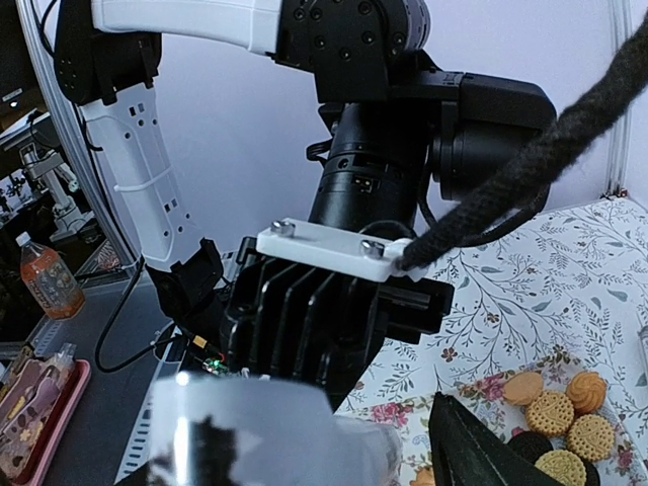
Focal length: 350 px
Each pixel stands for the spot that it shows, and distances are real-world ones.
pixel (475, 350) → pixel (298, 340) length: 338 millimetres
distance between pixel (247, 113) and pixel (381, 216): 431 millimetres
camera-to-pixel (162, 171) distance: 316 millimetres
